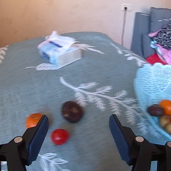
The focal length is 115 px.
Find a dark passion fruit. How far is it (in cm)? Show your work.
Pixel: (72, 111)
Edge pixels: (63, 103), (80, 119)
Span in pixels = √((80 − 63)² + (119 − 103)²) = 23 px
Physical span ≈ 4.2 cm
Distance = focal length × physical span ÷ span in pixels = 115 × 4.2 ÷ 23 = 21.0 cm
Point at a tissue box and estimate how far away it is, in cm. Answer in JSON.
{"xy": [59, 53], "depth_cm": 30.5}
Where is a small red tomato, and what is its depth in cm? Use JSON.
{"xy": [60, 136], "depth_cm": 16.3}
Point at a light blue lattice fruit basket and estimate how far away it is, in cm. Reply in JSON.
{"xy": [164, 79], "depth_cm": 25.2}
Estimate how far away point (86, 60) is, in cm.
35.9
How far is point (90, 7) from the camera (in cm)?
96.6
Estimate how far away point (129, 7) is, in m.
1.088
